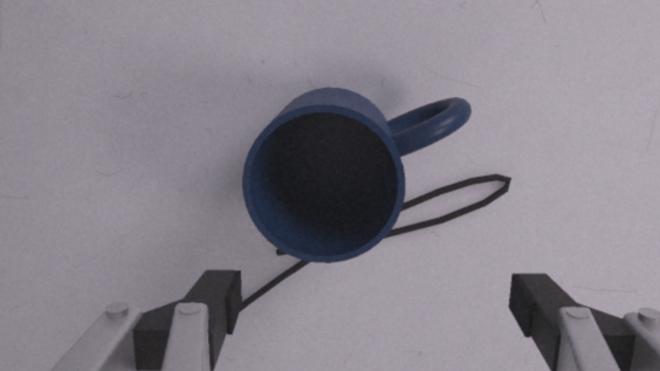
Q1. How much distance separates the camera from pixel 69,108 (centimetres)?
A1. Pixel 69,108 lies at roughly 31.8 cm from the camera.

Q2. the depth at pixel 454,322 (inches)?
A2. The camera is separated from pixel 454,322 by 13.3 in.

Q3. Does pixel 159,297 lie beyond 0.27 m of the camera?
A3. yes

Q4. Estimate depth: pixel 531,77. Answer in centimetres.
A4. The camera sees pixel 531,77 at a depth of 30.4 cm.

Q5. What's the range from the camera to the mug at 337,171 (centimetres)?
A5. Along the camera's viewing axis, the mug at 337,171 is 31.6 cm out.

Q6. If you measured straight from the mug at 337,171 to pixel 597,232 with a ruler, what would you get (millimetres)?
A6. The Euclidean distance from the mug at 337,171 to pixel 597,232 measures 144 mm.

